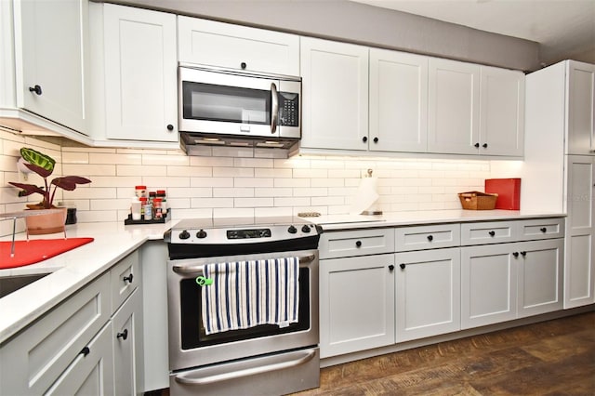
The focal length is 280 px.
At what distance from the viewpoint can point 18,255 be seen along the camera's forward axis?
1010 mm

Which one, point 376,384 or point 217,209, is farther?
point 217,209

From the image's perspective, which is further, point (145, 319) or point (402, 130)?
point (402, 130)

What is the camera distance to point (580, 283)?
7.92 feet

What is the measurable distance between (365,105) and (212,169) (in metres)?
1.26

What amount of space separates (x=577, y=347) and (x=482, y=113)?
1.93 meters

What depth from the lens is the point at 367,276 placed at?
183 cm

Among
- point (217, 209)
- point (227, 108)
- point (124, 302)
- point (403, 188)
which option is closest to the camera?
point (124, 302)

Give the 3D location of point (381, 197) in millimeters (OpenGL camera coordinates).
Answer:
(770, 4, -2529)

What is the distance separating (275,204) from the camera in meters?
2.23

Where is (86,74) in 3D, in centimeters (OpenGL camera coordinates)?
(-117, 68, -153)

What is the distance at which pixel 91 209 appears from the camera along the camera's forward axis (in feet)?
6.25

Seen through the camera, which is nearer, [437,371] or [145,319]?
[145,319]

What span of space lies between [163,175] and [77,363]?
1.42 metres

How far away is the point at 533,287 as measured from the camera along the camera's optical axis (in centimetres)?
227

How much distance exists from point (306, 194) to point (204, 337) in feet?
4.16

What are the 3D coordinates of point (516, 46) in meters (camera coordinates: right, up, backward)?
(1.96, 1.36, -2.47)

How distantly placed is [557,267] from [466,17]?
2205mm

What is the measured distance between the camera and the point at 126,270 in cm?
124

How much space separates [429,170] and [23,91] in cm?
282

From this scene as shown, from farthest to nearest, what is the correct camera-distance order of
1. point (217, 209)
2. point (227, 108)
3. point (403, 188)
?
point (403, 188) > point (217, 209) > point (227, 108)

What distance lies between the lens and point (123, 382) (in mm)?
1162

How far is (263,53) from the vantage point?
6.07 feet
